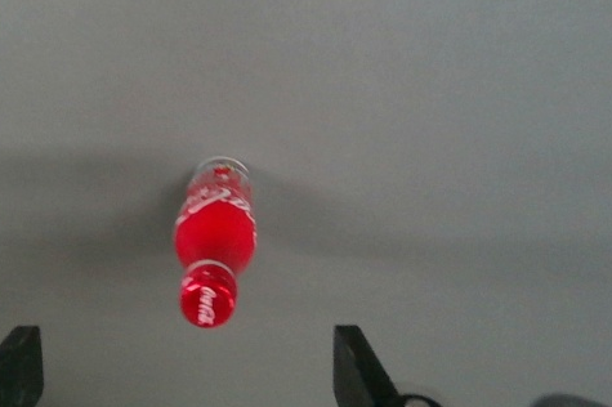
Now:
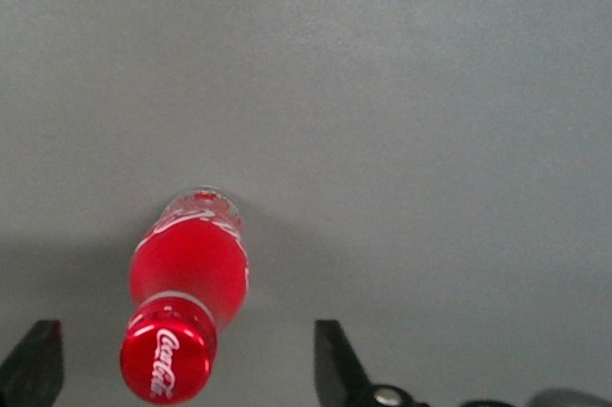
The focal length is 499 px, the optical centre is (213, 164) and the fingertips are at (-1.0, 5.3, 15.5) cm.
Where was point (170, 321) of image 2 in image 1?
[208, 281]
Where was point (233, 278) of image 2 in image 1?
[246, 242]
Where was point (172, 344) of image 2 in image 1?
[211, 295]
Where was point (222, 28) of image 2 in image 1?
[226, 28]
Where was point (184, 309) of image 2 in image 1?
[216, 273]
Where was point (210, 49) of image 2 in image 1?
[217, 46]
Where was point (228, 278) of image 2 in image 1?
[242, 243]
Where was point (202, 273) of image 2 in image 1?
[225, 244]
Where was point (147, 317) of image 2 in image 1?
[194, 279]
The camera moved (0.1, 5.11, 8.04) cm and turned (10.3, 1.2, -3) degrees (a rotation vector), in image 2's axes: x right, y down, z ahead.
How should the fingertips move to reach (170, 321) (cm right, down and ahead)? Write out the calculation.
In image 1: (208, 281)
Lens distortion: small
Without the rotation = (208, 281) rotated by (-10.3, -1.2, 3) degrees = (188, 380)
Parallax in y = 380 - 321 = 59 px
Pixels from centre = 380 - 164 = 216 px
Depth = (focal length × move down - pixels from centre × move ahead) / parallax = (499 × 5.11 - 216 × 8.04) / 59 = (2549.89 - 1736.64) / 59 = 813.25 / 59 = 13.8 cm
Right of the camera = (x - centre x) × depth / focal length = (170 - 213) × 13.8 / 499 = -1.2 cm
Down from the camera = (y - centre y) × depth / focal length = (321 - 164) × 13.8 / 499 = 4.3 cm
Offset = (right, down, depth) - fingertips = (-1.2, 4.3, 13.8) - (-1.0, 5.3, 15.5) = (-0.2, -1.0, -1.7) cm
If I closed now, would that point be between the fingertips? maybe
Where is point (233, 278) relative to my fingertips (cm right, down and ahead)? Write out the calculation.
In image 1: (246, 242)
Lens distortion: small
Without the rotation = (246, 242) rotated by (-10.3, -1.2, 3) degrees = (230, 339)
Parallax in y = 339 - 278 = 61 px
Pixels from centre = 339 - 164 = 175 px
Depth = (focal length × move down - pixels from centre × move ahead) / parallax = (499 × 5.11 - 175 × 8.04) / 61 = (2549.89 - 1407) / 61 = 1142.89 / 61 = 18.7 cm
Right of the camera = (x - centre x) × depth / focal length = (233 - 213) × 18.7 / 499 = 0.7 cm
Down from the camera = (y - centre y) × depth / focal length = (278 - 164) × 18.7 / 499 = 4.3 cm
Offset = (right, down, depth) - fingertips = (0.7, 4.3, 18.7) - (-1.0, 5.3, 15.5) = (1.7, -1.0, 3.2) cm
If I closed now, would that point be between the fingertips? no
